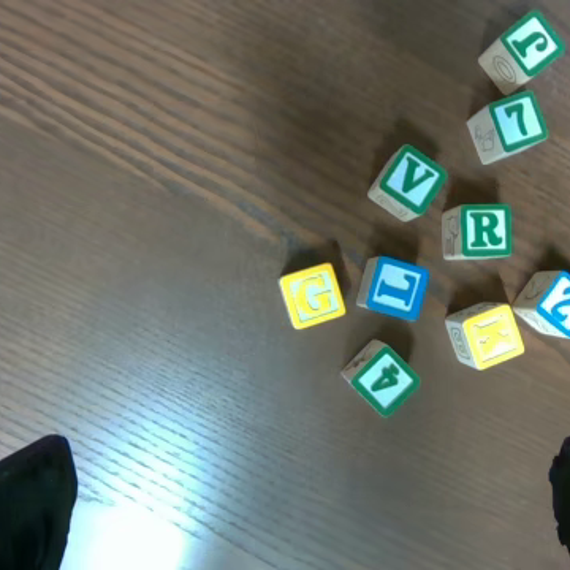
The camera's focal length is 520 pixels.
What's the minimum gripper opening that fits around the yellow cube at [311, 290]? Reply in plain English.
0.030 m wide.
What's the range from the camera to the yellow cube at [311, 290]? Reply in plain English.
Maybe 0.281 m.
